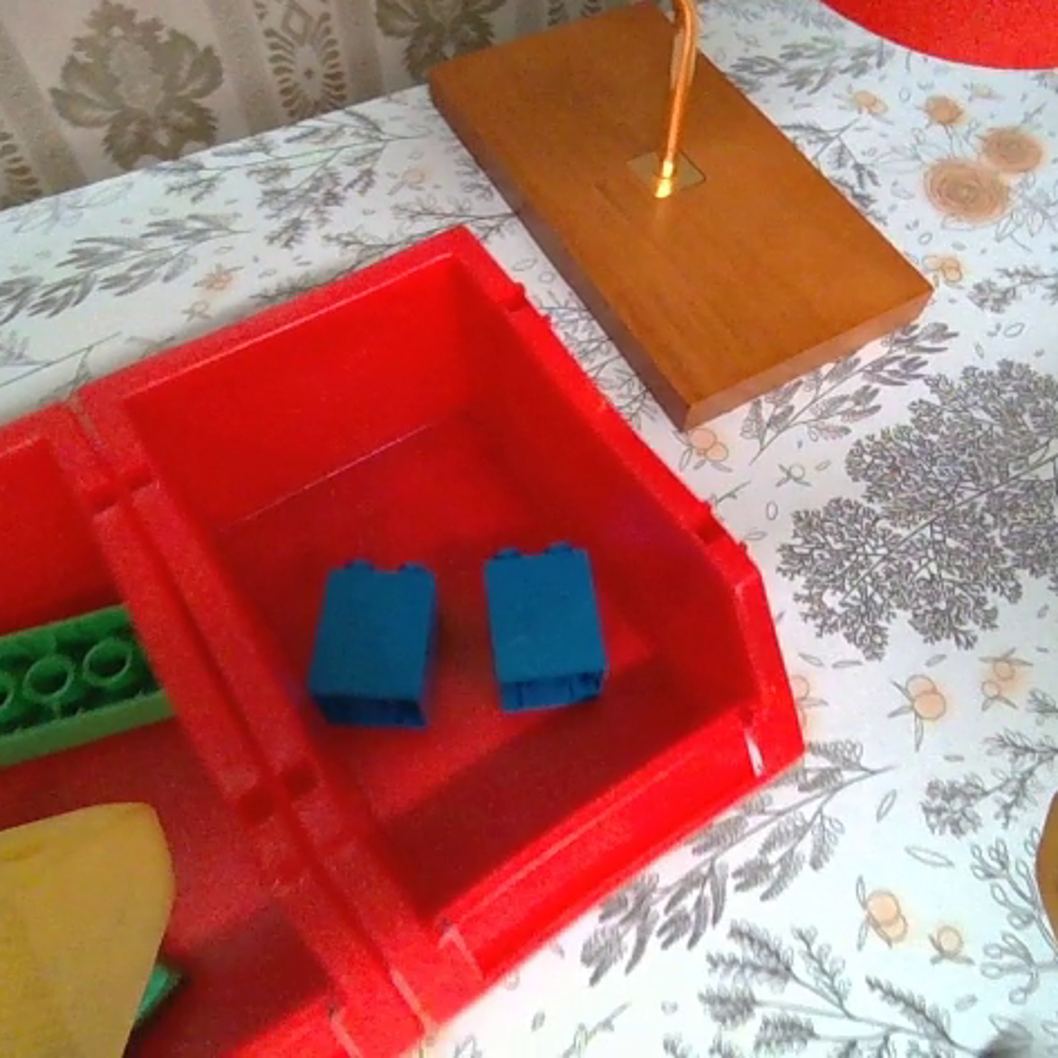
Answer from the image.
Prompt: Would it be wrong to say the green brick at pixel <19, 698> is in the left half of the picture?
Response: no

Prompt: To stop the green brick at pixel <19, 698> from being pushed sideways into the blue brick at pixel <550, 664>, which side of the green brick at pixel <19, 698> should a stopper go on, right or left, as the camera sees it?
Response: right

